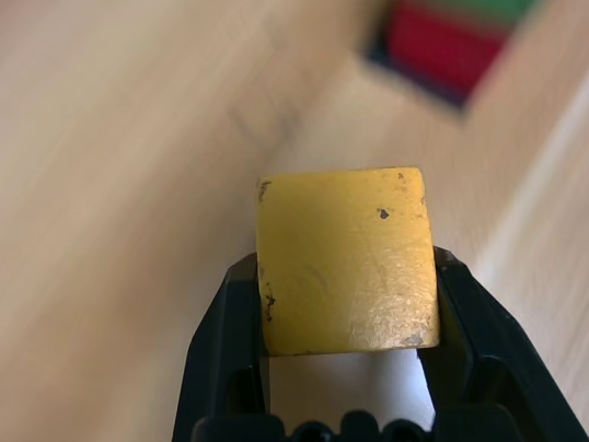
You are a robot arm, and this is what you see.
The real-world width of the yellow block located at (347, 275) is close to 41 mm.
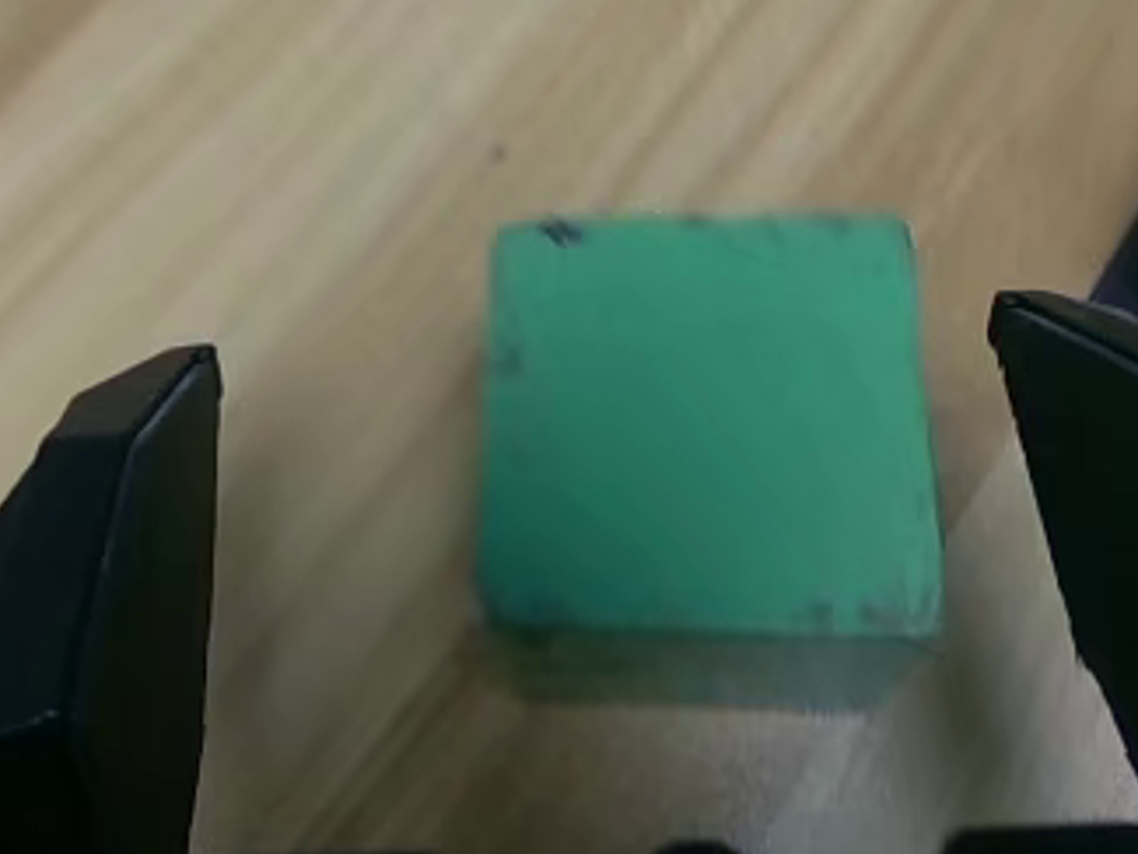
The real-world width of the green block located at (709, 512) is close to 40 mm.
